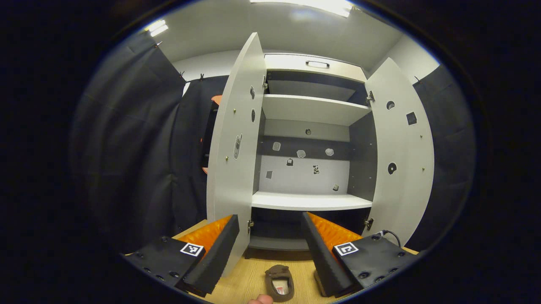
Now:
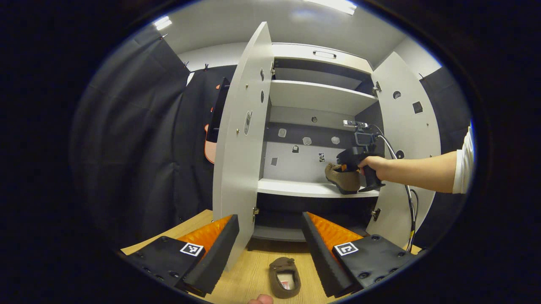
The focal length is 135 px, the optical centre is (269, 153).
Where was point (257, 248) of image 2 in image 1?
[253, 257]
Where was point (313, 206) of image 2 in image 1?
hidden
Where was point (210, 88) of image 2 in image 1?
[206, 99]
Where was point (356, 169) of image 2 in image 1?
moved
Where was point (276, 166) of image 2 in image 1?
[271, 179]
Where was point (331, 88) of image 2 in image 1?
[323, 101]
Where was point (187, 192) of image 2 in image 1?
[186, 203]
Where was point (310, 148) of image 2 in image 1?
[304, 161]
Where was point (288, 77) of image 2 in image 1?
[281, 90]
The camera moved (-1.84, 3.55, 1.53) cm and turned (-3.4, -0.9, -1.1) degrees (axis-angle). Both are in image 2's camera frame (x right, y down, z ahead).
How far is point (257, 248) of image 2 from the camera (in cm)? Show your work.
Match in image 1: (253, 257)
Lens distortion: too large to triangulate
Depth by eye ≈ 43.8 cm
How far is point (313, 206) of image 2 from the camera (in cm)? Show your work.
Match in image 1: hidden, so can't triangulate
Depth by eye ≈ 65.6 cm
